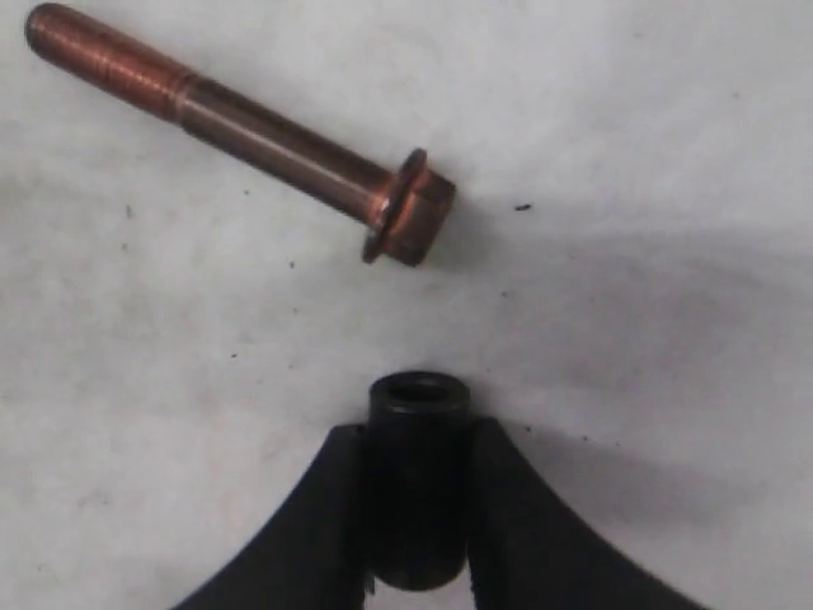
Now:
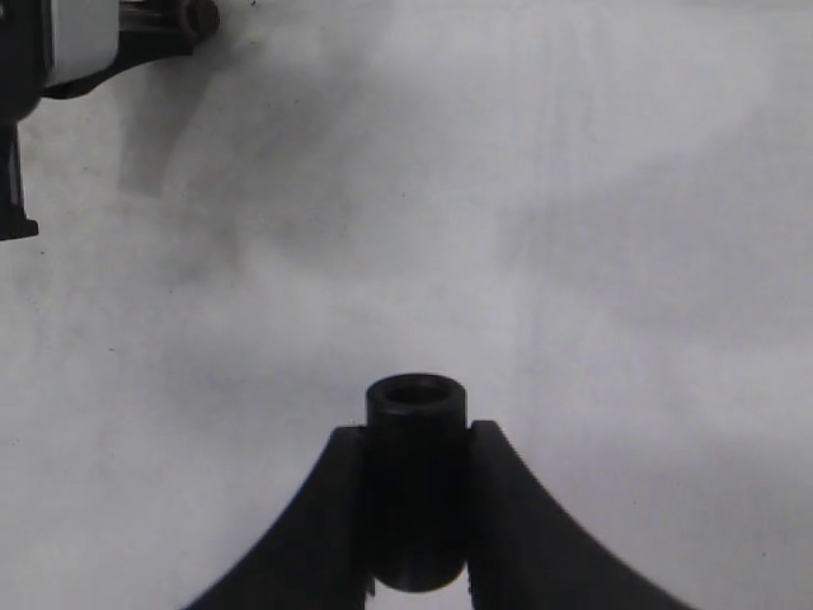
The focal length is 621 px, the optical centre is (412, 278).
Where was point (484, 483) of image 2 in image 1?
on the gripper
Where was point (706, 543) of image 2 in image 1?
out of view
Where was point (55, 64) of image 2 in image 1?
moved
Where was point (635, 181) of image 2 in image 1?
out of view
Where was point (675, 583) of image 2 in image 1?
out of view
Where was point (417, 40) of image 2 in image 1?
out of view
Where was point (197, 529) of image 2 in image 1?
out of view
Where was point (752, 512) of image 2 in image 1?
out of view
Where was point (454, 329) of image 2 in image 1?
out of view
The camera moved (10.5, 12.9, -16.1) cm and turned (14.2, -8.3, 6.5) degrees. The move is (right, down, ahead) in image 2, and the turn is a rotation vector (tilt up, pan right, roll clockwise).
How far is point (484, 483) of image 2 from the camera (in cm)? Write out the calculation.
In image 1: it moves with the camera, so can't triangulate
Depth ≈ 9.0 cm
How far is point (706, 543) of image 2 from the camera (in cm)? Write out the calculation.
In image 1: out of view, so can't triangulate
Depth ≈ 21.7 cm
